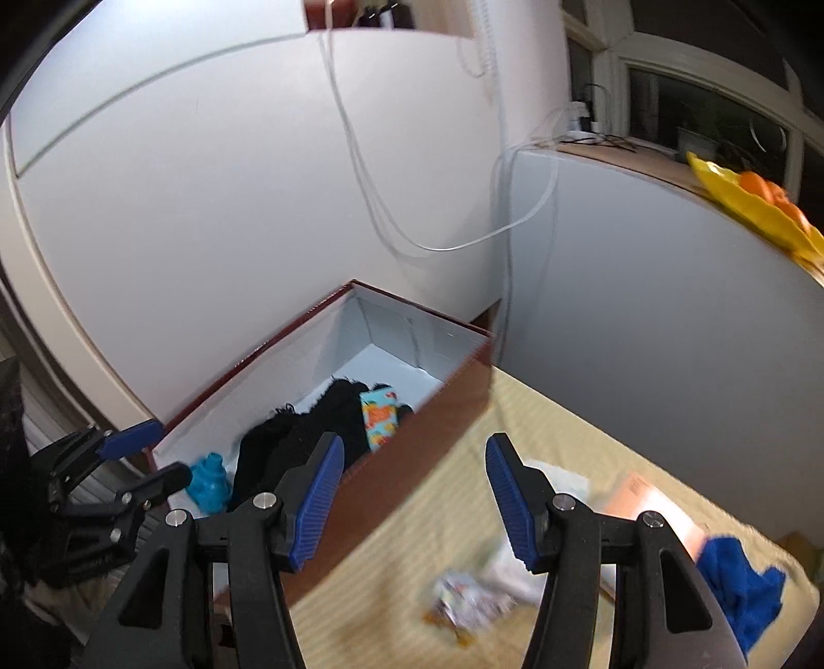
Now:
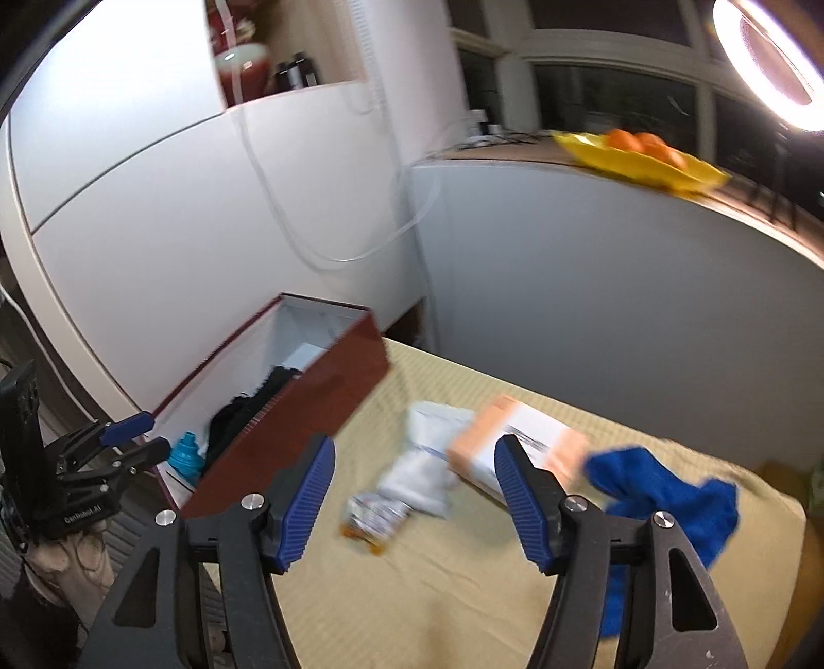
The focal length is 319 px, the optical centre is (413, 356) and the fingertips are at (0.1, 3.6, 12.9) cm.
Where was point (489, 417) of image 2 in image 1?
[623, 503]
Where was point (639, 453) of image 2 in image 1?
[734, 545]
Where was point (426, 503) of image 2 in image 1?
[534, 595]
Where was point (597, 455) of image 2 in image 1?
[704, 546]
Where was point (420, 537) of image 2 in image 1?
[521, 631]
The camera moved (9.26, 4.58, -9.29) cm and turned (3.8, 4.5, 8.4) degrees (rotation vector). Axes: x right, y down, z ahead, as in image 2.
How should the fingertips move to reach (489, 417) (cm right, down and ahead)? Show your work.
Same point in image 1: (623, 503)
Lens distortion: too large to triangulate
Depth ~ 28.4 cm
Right of the camera ~ 7.0 cm
Down from the camera ~ 5.6 cm
From the fingertips = (right, down, depth) - fingertips = (7.0, 5.6, 28.4) - (0.1, 3.6, 12.9) = (6.9, 2.0, 15.5) cm
Would closing now pinch that exact spot? no
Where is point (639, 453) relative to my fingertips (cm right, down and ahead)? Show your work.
Same point in image 1: (734, 545)
Lens distortion: too large to triangulate
Depth ~ 23.4 cm
Right of the camera ~ 21.3 cm
Down from the camera ~ 9.1 cm
From the fingertips = (right, down, depth) - fingertips = (21.3, 9.1, 23.4) - (0.1, 3.6, 12.9) = (21.2, 5.5, 10.5) cm
Would closing now pinch that exact spot? no
